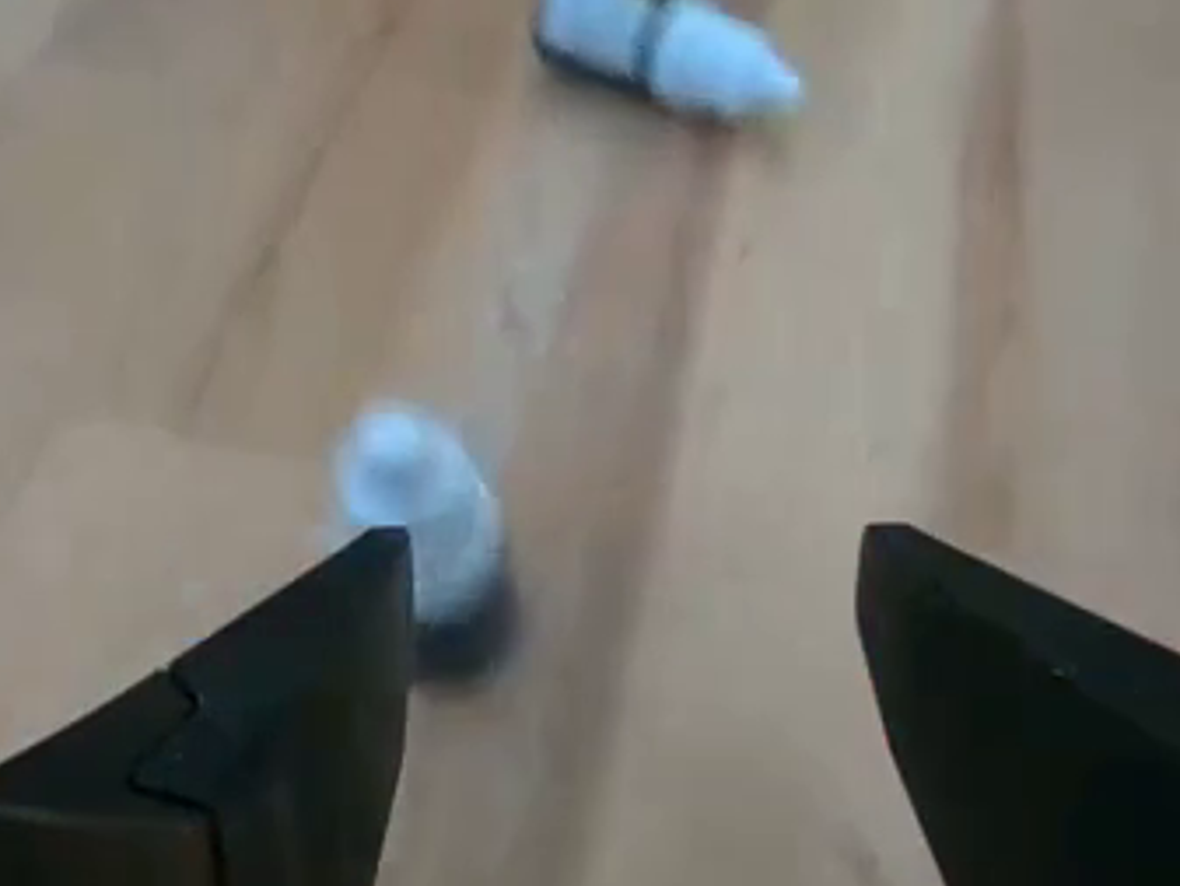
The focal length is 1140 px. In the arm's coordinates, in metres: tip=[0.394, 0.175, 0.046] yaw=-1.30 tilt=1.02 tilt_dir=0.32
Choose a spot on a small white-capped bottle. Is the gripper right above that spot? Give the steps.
Small white-capped bottle: pixel (404, 471)
Spot straight below the gripper: (635, 731)
Gap right in the image ≈ -0.023 m
Gap up in the image ≈ 0.013 m
Image right, in the arm's axes = (cos(yaw), sin(yaw)) = (cos(-1.30), sin(-1.30)) = (0.267, -0.964)
Image up, in the arm's axes = (-sin(yaw), cos(yaw)) = (0.964, 0.267)
Move = gap right × image right + gap up × image up = -0.023 × (0.267, -0.964) + 0.013 × (0.964, 0.267) = (0.006, 0.026) m
New position = tip + move = (0.394, 0.175) + (0.006, 0.026) = (0.400, 0.201) m
Distance to move = √(0.006² + 0.026²) = 0.027 m
Lined up (within 0.02 m)? 0.027 ≥ 0.02, so no
